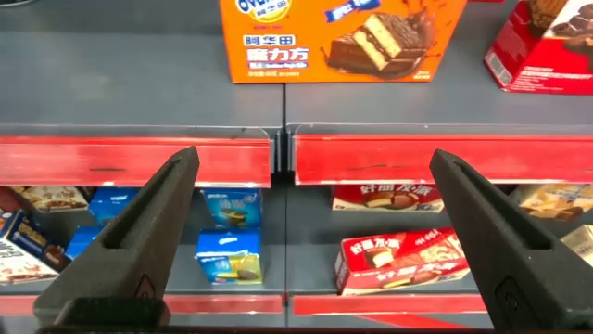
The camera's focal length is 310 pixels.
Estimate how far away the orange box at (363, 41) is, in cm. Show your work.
True size: about 17.1 cm
Endpoints: (226, 41), (448, 41)
Size in the image = 448 - 226 = 222 px
Depth = focal length * true size / size in the image = 310 * 17.1 / 222 = 23.9 cm
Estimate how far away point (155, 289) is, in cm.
8.4
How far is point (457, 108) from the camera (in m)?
0.25
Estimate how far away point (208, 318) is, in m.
0.56
